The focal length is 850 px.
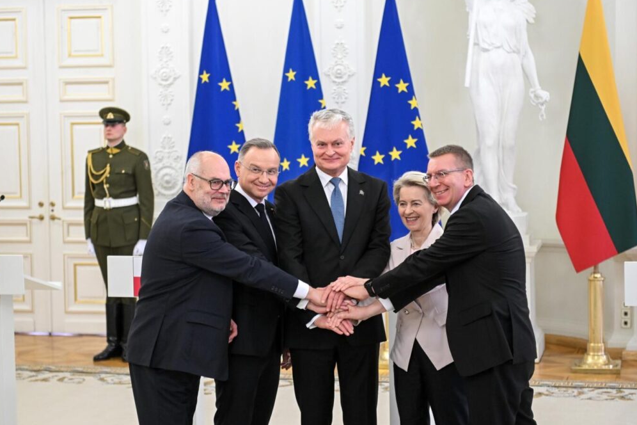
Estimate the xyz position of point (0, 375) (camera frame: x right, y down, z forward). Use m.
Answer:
(-1.33, 0.68, 3.53)

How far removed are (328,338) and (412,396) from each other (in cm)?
35

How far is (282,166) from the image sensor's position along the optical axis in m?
5.59

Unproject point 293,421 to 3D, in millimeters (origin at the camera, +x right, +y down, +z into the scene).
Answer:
(-130, 1074, 4374)

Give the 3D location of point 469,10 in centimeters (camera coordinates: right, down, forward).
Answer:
(96, -129, 545)

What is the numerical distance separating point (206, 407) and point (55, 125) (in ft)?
9.97

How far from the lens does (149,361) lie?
268 centimetres

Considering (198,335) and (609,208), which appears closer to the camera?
(198,335)

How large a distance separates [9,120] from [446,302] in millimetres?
4893

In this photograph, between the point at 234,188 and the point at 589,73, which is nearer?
the point at 234,188

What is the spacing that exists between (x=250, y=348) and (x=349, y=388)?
1.26 ft

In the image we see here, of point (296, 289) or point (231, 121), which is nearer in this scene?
point (296, 289)

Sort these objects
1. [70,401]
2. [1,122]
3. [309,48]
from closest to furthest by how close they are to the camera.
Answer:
[70,401] → [309,48] → [1,122]

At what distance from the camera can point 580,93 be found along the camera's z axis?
5.26 m

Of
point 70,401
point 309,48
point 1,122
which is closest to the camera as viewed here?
point 70,401

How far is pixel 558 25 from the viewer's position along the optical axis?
5.96 meters

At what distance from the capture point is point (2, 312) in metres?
3.54

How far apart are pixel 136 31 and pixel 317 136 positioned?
3.64 meters

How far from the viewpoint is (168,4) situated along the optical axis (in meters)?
6.08

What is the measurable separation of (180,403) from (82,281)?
13.7ft

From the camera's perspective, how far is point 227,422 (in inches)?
113

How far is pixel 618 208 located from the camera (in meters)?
5.19

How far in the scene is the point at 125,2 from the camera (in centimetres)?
620
